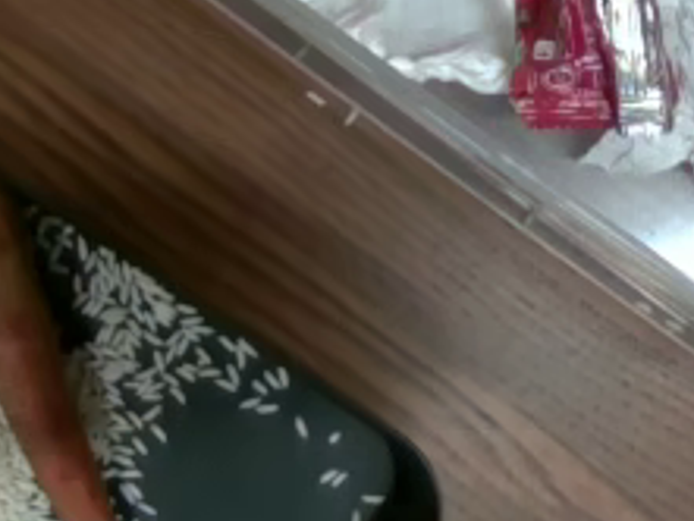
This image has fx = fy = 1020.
1. Which of point (645, 51) or point (174, 440) is the shorter distance from the camera?
point (645, 51)
2. what is distance of the carrot @ (10, 349) to the camera
In millimeters, please. Just the number.
290
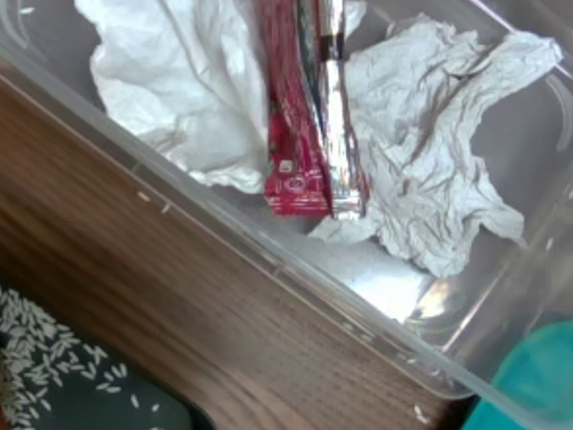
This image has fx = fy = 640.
3. Which of the red wrapper @ (290, 98) or point (212, 253) is the shorter distance from the camera?
red wrapper @ (290, 98)
4. what is distance of point (87, 270) to the camera
In millimeters, please. Just the number.
296
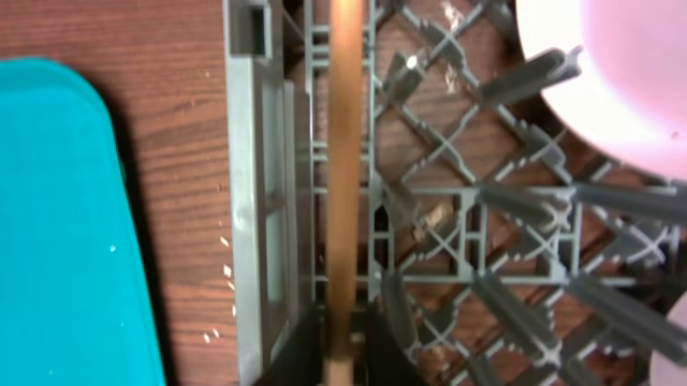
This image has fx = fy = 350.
5. Which of the wooden chopstick @ (347, 161) or point (471, 101) is the shorter distance from the camera?
wooden chopstick @ (347, 161)
6. what is distance of point (446, 305) to the camera
In millimeters, please. Just the number.
207
